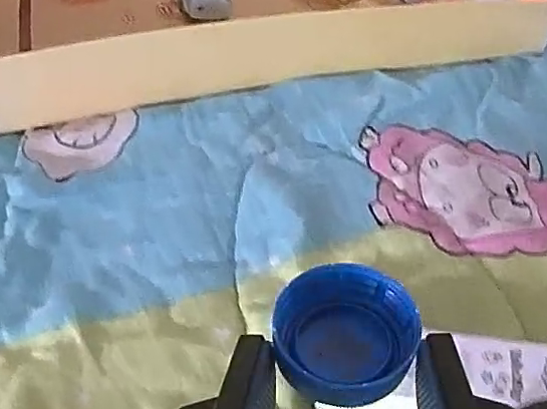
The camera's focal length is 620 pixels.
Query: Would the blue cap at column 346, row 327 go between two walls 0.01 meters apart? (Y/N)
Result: N.
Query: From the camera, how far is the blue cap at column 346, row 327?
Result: ~0.128 meters.
